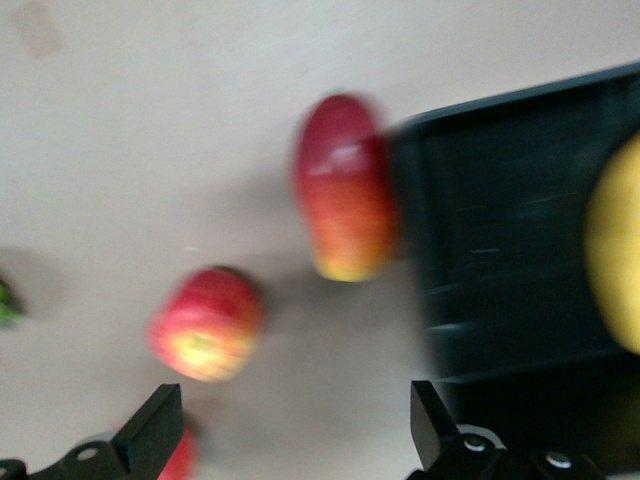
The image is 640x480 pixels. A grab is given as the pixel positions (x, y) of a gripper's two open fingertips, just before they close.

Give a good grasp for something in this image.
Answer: [[157, 290], [264, 343]]

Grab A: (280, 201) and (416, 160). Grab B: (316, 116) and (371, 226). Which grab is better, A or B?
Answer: A

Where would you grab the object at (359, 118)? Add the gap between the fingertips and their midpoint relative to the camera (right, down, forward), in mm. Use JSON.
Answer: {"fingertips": [[284, 206], [414, 177]], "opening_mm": 84, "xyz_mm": [16, -33, 244]}

